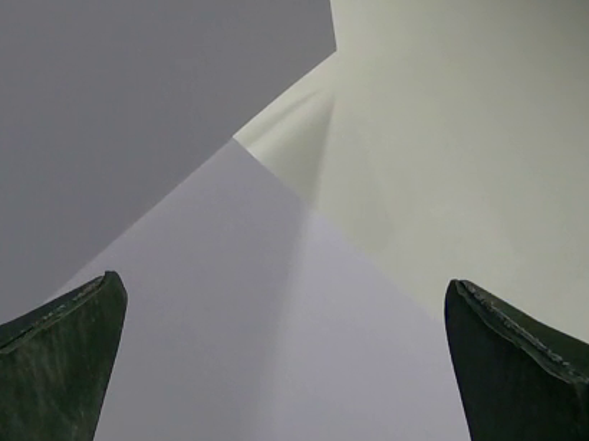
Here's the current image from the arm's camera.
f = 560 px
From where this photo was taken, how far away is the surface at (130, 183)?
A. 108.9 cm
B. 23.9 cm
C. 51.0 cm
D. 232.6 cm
A
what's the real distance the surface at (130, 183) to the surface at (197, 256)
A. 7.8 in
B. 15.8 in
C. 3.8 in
A
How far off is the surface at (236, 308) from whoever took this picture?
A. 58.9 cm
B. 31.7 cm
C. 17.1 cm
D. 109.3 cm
D
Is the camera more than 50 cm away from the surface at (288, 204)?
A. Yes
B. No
A
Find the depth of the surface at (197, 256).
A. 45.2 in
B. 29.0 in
A
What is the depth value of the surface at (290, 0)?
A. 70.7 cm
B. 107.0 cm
B
